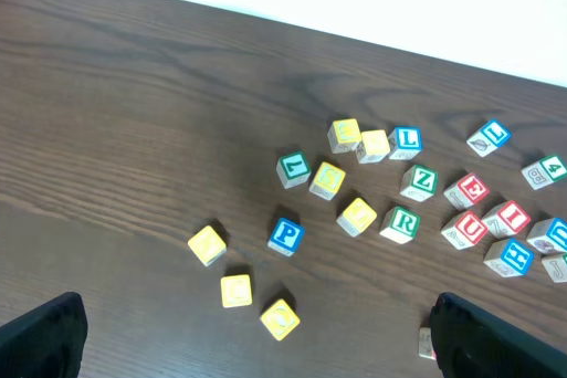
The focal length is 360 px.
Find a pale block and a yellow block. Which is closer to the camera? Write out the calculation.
Pale block: at (343, 135), depth ≈ 43.6 cm
Yellow block: at (237, 296), depth ≈ 36.8 cm
Depths: 36.8 < 43.6
Closer: yellow block
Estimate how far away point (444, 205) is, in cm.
44.5
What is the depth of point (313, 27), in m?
0.526
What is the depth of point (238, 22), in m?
0.524
